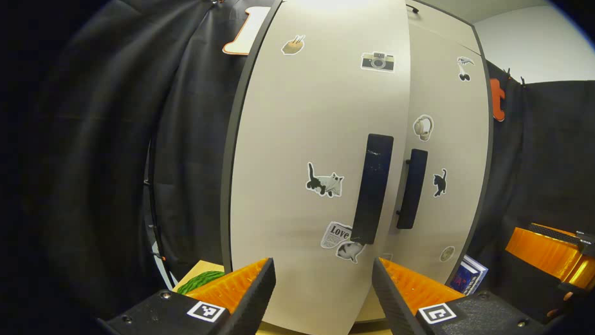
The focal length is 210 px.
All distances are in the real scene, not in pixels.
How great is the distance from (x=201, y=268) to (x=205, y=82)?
0.753 metres

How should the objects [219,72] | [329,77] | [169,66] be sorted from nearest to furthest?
1. [329,77]
2. [169,66]
3. [219,72]

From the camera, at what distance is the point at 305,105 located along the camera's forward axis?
0.607 ft

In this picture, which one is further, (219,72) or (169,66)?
(219,72)

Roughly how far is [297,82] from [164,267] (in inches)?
32.46

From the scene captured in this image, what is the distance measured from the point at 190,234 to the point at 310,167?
65.5 centimetres

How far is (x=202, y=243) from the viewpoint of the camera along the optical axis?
2.146 feet

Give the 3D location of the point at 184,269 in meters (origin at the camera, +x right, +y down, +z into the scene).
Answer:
(-0.451, 0.430, 0.610)

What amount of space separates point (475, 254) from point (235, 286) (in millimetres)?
842

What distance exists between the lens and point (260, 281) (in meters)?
0.104

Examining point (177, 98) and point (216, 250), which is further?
point (216, 250)

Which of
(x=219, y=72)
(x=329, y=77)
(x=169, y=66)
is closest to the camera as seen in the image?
(x=329, y=77)

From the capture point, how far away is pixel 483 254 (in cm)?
47.1

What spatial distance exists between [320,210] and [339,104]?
11.1 centimetres

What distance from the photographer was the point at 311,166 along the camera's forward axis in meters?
0.185

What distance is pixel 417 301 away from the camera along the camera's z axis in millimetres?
66

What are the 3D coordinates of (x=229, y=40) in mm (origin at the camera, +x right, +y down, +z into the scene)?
(-277, -535, 608)

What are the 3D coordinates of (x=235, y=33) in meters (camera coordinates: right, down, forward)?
(-0.259, -0.575, 0.607)

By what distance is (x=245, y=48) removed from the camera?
0.596 m

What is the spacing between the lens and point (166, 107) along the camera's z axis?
0.549 m

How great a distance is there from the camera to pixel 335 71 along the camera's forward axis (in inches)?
6.91

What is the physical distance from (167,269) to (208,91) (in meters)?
0.751
